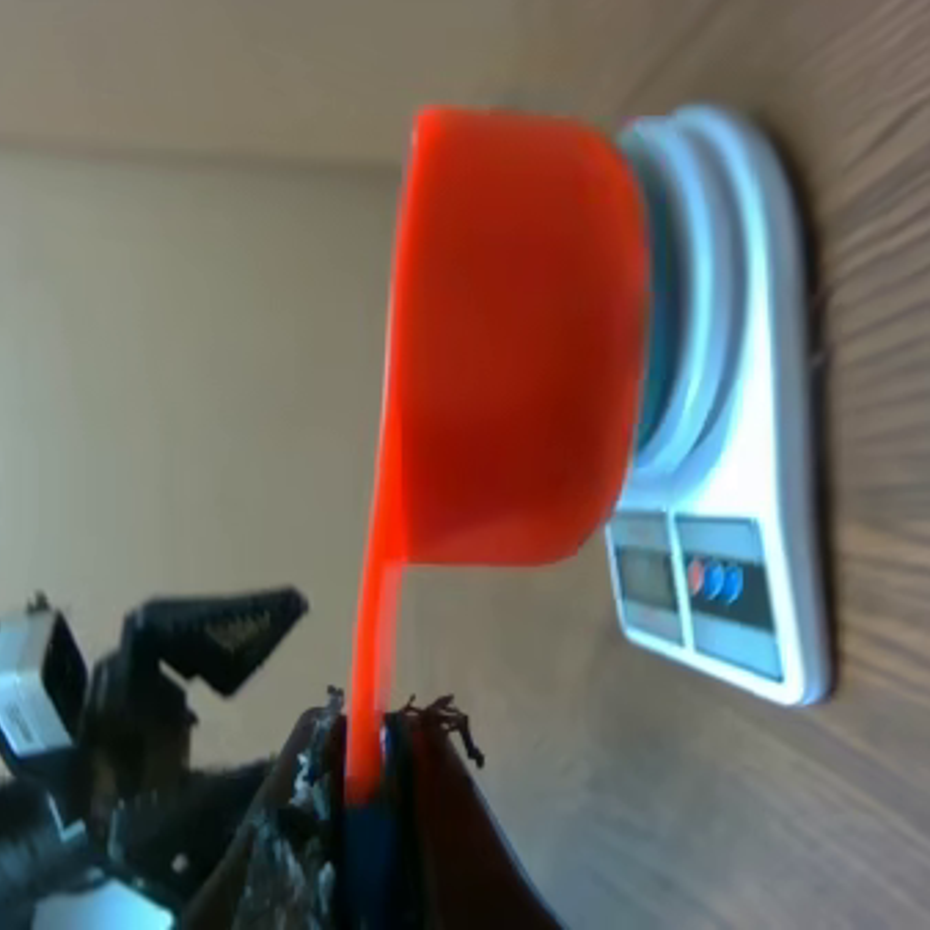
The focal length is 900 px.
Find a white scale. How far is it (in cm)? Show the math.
Location: (711, 532)
Edges: (685, 111), (723, 679)
Size in the image = sqrt((723 - 685)^2 + (679 - 111)^2) = 569 px
Real size: about 21.4 cm
Depth = focal length * real size / size in the image = 900 * 21.4 / 569 = 33.8 cm
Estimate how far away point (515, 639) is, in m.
0.67
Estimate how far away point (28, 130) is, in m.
1.03
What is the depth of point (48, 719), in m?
0.35
